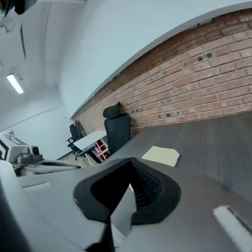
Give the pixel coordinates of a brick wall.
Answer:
(237, 61)

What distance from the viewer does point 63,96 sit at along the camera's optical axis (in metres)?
2.730

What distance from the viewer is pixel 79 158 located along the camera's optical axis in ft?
9.026

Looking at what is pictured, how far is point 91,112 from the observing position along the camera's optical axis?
1904 mm

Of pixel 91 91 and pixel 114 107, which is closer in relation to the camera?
pixel 114 107

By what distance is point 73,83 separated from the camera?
1602 millimetres

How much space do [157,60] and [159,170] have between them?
31.84 inches

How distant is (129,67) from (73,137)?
10.472 ft

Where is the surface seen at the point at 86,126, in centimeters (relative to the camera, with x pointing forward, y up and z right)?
(251.9, -3.3, -115.3)

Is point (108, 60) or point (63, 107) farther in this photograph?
point (63, 107)

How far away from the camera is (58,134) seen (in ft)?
10.665

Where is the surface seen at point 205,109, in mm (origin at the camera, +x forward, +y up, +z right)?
(515, 107, 597)

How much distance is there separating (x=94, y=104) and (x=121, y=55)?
1.163 metres

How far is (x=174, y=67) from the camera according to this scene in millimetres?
531

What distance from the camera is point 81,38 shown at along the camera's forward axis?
86.0 centimetres

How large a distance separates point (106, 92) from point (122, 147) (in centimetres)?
87.0

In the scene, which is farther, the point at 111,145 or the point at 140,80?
the point at 111,145

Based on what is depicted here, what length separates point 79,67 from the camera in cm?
119.2
